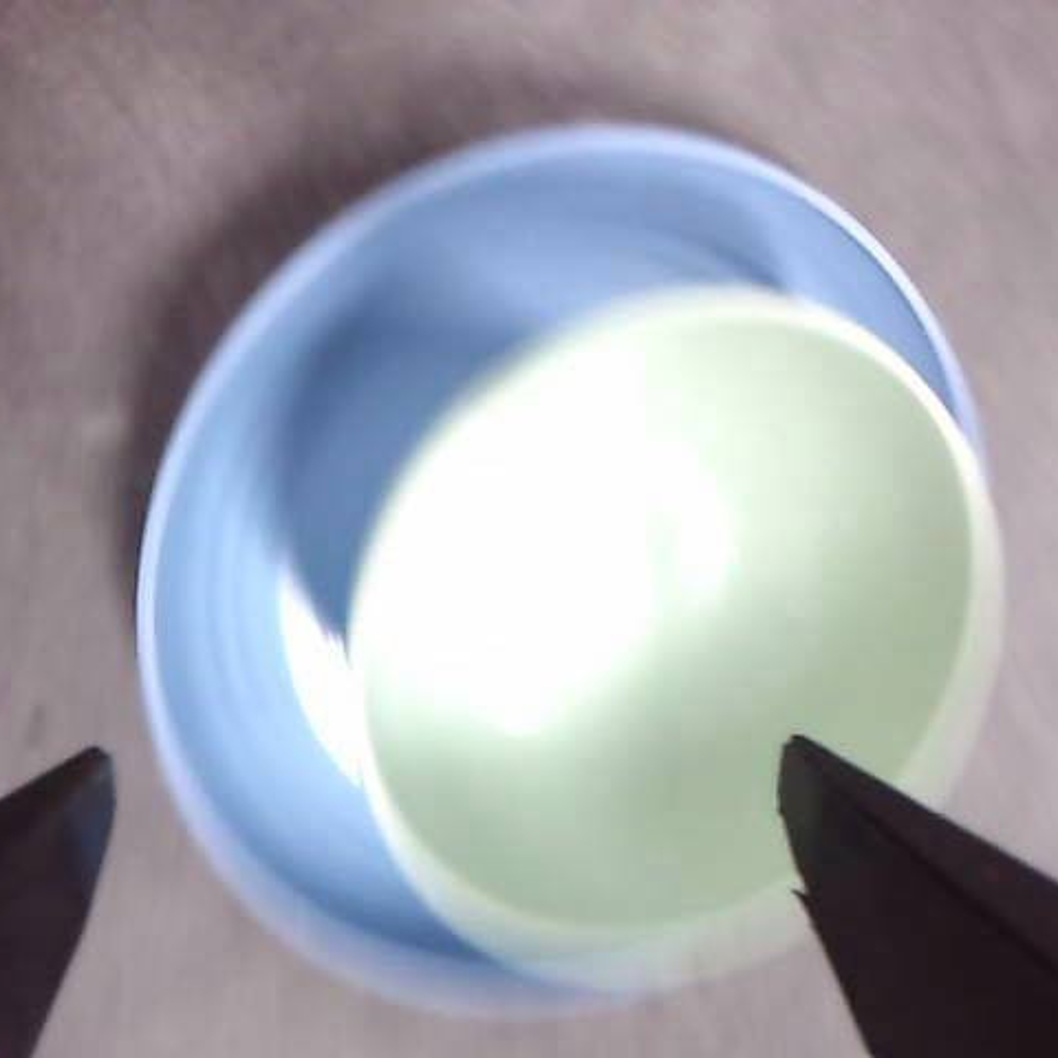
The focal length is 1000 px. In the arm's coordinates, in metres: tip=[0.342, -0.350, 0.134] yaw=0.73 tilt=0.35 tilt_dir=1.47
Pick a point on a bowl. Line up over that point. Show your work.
Bowl: pixel (677, 640)
Spot straight below the gripper: (365, 650)
Gap right in the image ≈ 0.089 m
Gap up in the image ≈ -0.014 m
Image right, in the arm's axes = (cos(yaw), sin(yaw)) = (cos(0.73), sin(0.73)) = (0.745, 0.667)
Image up, in the arm's axes = (-sin(yaw), cos(yaw)) = (-0.667, 0.745)
Move = gap right * image right + gap up * image up = 0.089 * (0.745, 0.667) + (-0.014) * (-0.667, 0.745) = (0.076, 0.049) m
Target = tip + move = (0.342, -0.350) + (0.076, 0.049) = (0.418, -0.301) m
Length of the move = sqrt(0.076^2 + 0.049^2) = 0.090 m
Lined up to begin with (within 0.02 m)? 0.090 >= 0.02, so no
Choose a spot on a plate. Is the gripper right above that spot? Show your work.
Plate: pixel (247, 640)
Spot straight below the gripper: (365, 650)
Gap right in the image ≈ -0.018 m
Gap up in the image ≈ -0.005 m
Image right, in the arm's axes = (cos(yaw), sin(yaw)) = (cos(0.73), sin(0.73)) = (0.745, 0.667)
Image up, in the arm's axes = (-sin(yaw), cos(yaw)) = (-0.667, 0.745)
Move = gap right * image right + gap up * image up = -0.018 * (0.745, 0.667) + (-0.005) * (-0.667, 0.745) = (-0.010, -0.016) m
Target = tip + move = (0.342, -0.350) + (-0.010, -0.016) = (0.332, -0.366) m
Length of the move = sqrt((-0.010)^2 + (-0.016)^2) = 0.019 m
Lined up (within 0.02 m)? 0.019 < 0.02, so yes
